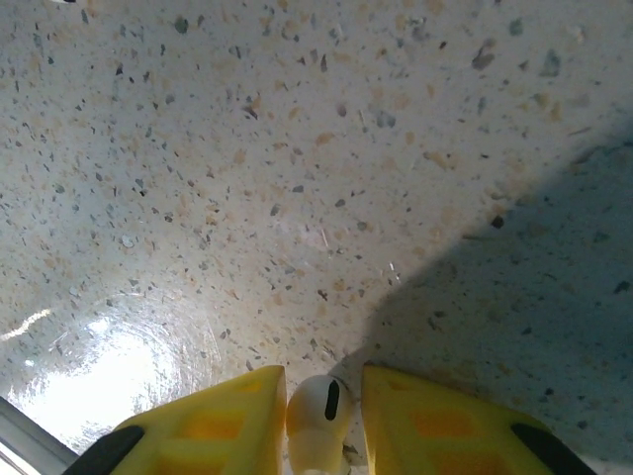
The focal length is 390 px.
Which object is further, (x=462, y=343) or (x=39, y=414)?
(x=39, y=414)

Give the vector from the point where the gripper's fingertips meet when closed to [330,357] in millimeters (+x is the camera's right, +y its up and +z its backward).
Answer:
(2, 6, -2)

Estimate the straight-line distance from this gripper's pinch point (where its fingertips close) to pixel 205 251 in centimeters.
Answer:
4.5

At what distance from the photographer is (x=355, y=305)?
0.09 metres

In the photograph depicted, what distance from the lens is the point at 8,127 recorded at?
0.12m

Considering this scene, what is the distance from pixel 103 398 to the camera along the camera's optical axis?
15.2 cm

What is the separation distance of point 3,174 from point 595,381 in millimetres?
177

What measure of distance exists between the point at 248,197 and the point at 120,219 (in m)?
0.05

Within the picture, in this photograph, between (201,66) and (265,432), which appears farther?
(201,66)

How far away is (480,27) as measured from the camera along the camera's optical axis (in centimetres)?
6.0

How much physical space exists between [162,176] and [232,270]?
30 millimetres

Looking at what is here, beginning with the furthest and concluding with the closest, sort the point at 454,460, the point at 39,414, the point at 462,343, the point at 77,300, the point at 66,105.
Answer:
1. the point at 39,414
2. the point at 77,300
3. the point at 66,105
4. the point at 462,343
5. the point at 454,460

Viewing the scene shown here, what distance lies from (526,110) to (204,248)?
78 millimetres

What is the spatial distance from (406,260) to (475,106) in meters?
0.03

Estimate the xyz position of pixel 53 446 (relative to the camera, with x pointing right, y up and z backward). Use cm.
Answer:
(-13.3, -10.3, -19.3)

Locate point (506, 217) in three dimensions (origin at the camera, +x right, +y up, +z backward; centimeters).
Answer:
(3.3, 0.4, -6.7)

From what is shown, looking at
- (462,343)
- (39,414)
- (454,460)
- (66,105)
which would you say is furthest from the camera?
(39,414)

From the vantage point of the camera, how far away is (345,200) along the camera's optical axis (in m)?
0.08

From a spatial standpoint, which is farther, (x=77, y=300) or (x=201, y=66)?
(x=77, y=300)

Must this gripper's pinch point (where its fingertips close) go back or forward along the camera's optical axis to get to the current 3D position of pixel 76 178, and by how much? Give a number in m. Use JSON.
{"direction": "forward", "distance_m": 0.022}

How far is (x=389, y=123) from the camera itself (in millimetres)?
71

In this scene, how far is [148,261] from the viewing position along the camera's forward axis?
0.11m

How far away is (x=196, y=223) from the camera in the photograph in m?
0.10

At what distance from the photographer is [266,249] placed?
3.64 inches

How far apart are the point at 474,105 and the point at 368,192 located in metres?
0.02

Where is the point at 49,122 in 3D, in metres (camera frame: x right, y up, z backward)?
(-0.079, 0.035, -0.112)

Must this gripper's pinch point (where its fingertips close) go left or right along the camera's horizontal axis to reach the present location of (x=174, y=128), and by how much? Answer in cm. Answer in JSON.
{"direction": "left", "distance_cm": 3.6}
